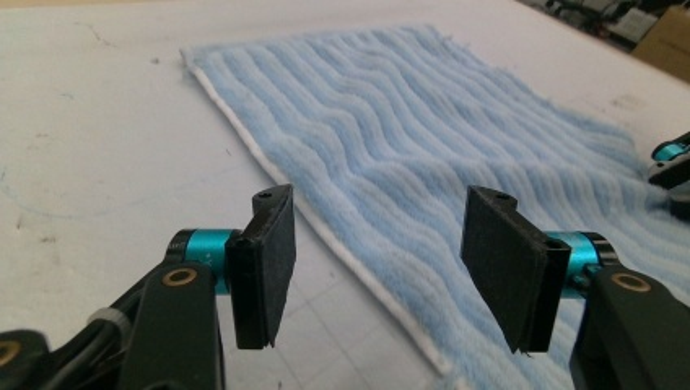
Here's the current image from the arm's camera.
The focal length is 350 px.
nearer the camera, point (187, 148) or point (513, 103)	point (187, 148)
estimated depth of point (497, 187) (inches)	8.2
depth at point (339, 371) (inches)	5.0
